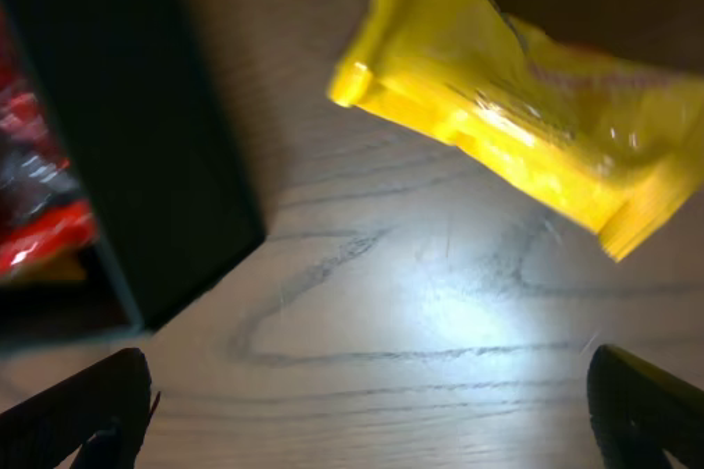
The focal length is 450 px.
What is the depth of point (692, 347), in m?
0.17
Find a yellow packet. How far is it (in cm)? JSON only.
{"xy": [607, 132], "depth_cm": 12.6}
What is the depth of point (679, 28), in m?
0.14
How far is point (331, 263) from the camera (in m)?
0.20
